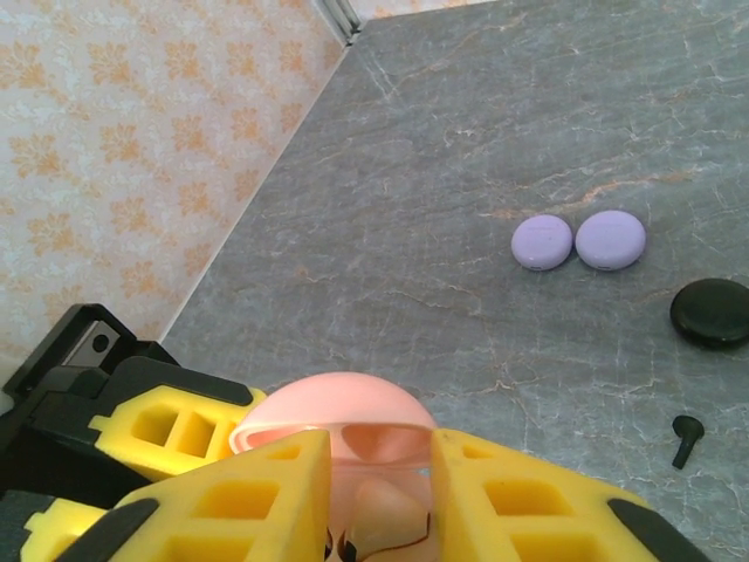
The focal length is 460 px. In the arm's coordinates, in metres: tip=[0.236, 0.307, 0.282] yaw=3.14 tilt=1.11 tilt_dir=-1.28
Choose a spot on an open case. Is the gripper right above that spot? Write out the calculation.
Open case: pixel (341, 410)
Where the gripper would land: (399, 456)
Error right in the image ≈ -0.006 m
Error up in the image ≈ 0.008 m
Image right, in the arm's axes = (cos(yaw), sin(yaw)) = (cos(3.14), sin(3.14)) = (-1.000, 0.002)
Image up, in the arm's axes = (-sin(yaw), cos(yaw)) = (-0.002, -1.000)
Move = error right * image right + error up * image up = -0.006 * (-1.000, 0.002) + 0.008 * (-0.002, -1.000) = (0.006, -0.008) m
New position = tip + move = (0.236, 0.307) + (0.006, -0.008) = (0.242, 0.299) m
Distance to move = sqrt(0.006^2 + (-0.008)^2) = 0.010 m
Lined up (within 0.02 m)? 0.010 < 0.02, so yes
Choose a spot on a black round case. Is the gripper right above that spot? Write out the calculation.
Black round case: pixel (713, 312)
Where the gripper would land: (399, 456)
Error right in the image ≈ 0.104 m
Error up in the image ≈ 0.119 m
Image right, in the arm's axes = (cos(yaw), sin(yaw)) = (cos(3.14), sin(3.14)) = (-1.000, 0.002)
Image up, in the arm's axes = (-sin(yaw), cos(yaw)) = (-0.002, -1.000)
Move = error right * image right + error up * image up = 0.104 * (-1.000, 0.002) + 0.119 * (-0.002, -1.000) = (-0.104, -0.119) m
New position = tip + move = (0.236, 0.307) + (-0.104, -0.119) = (0.132, 0.188) m
Distance to move = sqrt((-0.104)^2 + (-0.119)^2) = 0.158 m
Lined up (within 0.02 m)? 0.158 >= 0.02, so no
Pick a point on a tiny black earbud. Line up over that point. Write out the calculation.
Tiny black earbud: pixel (687, 437)
Where the gripper would land: (399, 456)
Error right in the image ≈ 0.066 m
Error up in the image ≈ 0.048 m
Image right, in the arm's axes = (cos(yaw), sin(yaw)) = (cos(3.14), sin(3.14)) = (-1.000, 0.002)
Image up, in the arm's axes = (-sin(yaw), cos(yaw)) = (-0.002, -1.000)
Move = error right * image right + error up * image up = 0.066 * (-1.000, 0.002) + 0.048 * (-0.002, -1.000) = (-0.066, -0.048) m
New position = tip + move = (0.236, 0.307) + (-0.066, -0.048) = (0.170, 0.259) m
Distance to move = sqrt((-0.066)^2 + (-0.048)^2) = 0.082 m
Lined up before moving (within 0.02 m)? 0.082 >= 0.02, so no
